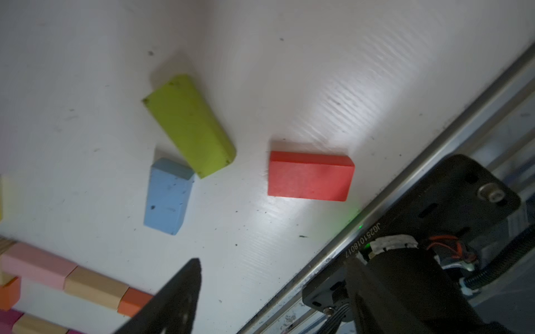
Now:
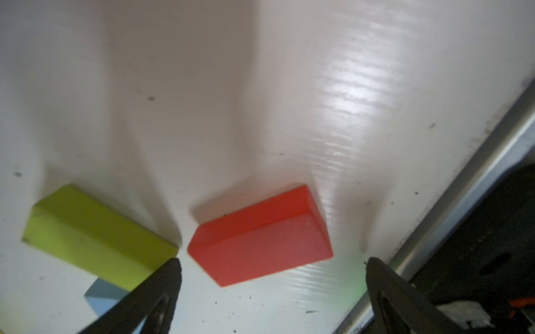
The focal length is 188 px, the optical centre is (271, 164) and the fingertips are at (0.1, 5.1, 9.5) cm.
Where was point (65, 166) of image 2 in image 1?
[194, 60]
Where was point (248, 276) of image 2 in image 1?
[290, 194]
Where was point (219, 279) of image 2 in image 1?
[270, 188]
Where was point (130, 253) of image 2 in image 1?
[218, 141]
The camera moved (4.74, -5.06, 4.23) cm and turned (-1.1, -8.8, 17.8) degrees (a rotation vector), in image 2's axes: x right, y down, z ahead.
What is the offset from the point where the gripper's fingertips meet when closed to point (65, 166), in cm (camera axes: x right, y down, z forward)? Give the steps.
In image 1: (194, 60)
Lens distortion: small
With the camera's turn undone = (194, 60) rotated by (1.1, 8.8, -17.8) degrees = (198, 85)
Disparity in x = 198 - 65 = 133 px
Pixels from centre = 198 - 271 = -73 px
Depth = (focal length * move right - pixels from centre * move ahead) / disparity = (188 * 4.74 - (-73) * 4.23) / 133 = (891.12 - (-308.79)) / 133 = 1199.91 / 133 = 9.0 cm
Right of the camera = (x - centre x) * depth / focal length = (65 - 271) * 9.0 / 188 = -9.9 cm
Down from the camera = (y - centre y) * depth / focal length = (166 - 164) * 9.0 / 188 = 0.1 cm
From the fingertips = (right, down, depth) - fingertips = (-9.9, 0.1, 9.0) - (0.1, 5.1, 9.5) = (-10.0, -5.0, -0.5) cm
Between the fingers? no
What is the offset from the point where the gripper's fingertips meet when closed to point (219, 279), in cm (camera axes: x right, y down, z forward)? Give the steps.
In image 1: (270, 188)
Lens distortion: small
With the camera's turn undone = (270, 188) rotated by (1.1, 8.8, -17.8) degrees = (306, 179)
Disparity in y = 179 - 279 = -100 px
Pixels from centre = 179 - 164 = 15 px
Depth = (focal length * move down - pixels from centre * move ahead) / disparity = (188 * (-5.06) - 15 * 4.23) / (-100) = (-951.28 - 63.45) / (-100) = -1014.73 / (-100) = 10.1 cm
Right of the camera ~ -2.8 cm
Down from the camera ~ 5.8 cm
From the fingertips = (right, down, depth) - fingertips = (-2.8, 5.8, 10.1) - (0.1, 5.1, 9.5) = (-2.9, 0.7, 0.6) cm
Between the fingers? maybe
